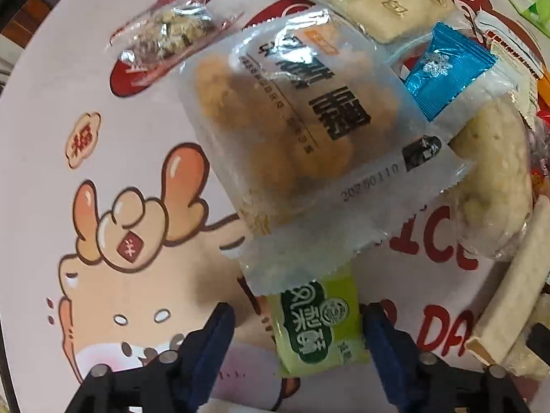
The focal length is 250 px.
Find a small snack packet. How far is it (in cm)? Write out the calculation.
Pixel: (317, 320)
Opposite edges: (273, 331), (359, 313)
Size in the image = sqrt((359 - 273)^2 + (331 - 313)^2) = 88 px
True size: about 4.1 cm
Distance from the camera = focal length * true size / size in the image = 250 * 4.1 / 88 = 11.6 cm
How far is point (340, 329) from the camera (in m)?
0.110
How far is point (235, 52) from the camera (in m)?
0.078
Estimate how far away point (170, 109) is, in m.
0.115
